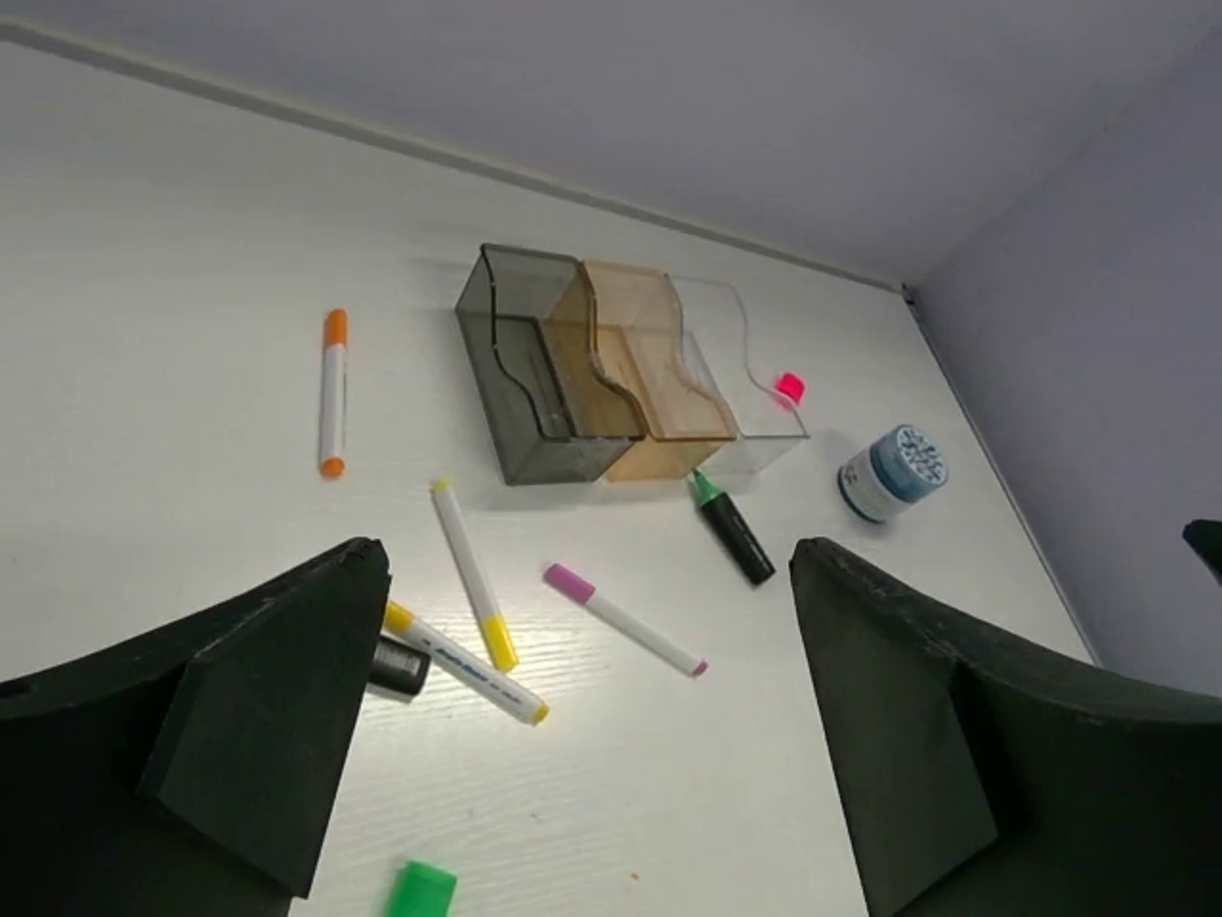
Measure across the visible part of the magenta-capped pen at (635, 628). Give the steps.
Actual size ≈ 12.1 cm
Edge pixels: (548, 570), (701, 672)
Size in pixels = sqrt((701 - 548)^2 + (672 - 570)^2) = 184 px
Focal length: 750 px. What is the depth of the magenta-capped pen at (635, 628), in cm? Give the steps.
Distance from the camera = focal length * actual size / size in pixels = 750 * 12.1 / 184 = 49.3 cm
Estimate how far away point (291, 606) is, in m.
0.11
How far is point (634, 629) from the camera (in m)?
0.48
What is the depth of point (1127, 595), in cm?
78.2
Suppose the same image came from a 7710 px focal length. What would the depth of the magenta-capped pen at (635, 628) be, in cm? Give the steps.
Distance from the camera = focal length * actual size / size in pixels = 7710 * 12.1 / 184 = 507.0 cm
